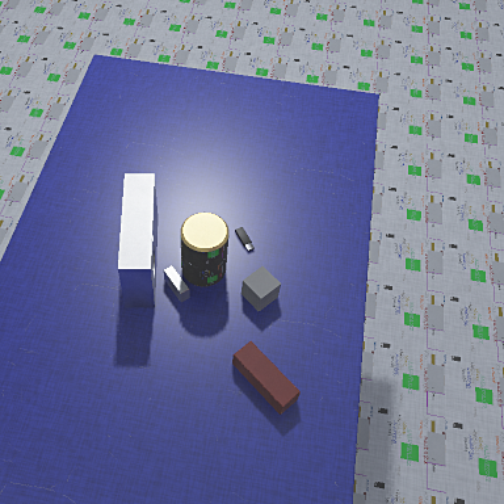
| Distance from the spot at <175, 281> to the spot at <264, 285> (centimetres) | 14.0 |
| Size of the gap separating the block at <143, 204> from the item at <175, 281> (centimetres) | 1.3 |
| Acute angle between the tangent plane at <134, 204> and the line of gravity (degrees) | 90 |
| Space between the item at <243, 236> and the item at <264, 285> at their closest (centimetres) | 5.7 |
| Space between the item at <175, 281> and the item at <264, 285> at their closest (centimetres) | 8.3 |
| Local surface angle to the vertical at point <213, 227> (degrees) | 90 |
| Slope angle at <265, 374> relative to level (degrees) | 1 |
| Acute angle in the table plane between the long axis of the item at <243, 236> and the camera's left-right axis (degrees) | 62 |
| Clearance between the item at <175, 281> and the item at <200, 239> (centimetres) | 1.3 |
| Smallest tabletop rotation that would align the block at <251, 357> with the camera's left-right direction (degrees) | 47 |
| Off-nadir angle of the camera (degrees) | 34 |
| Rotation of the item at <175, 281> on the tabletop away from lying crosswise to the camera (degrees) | 54 |
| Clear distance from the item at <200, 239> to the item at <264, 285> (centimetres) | 3.9 |
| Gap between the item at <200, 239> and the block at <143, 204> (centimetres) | 4.1 |
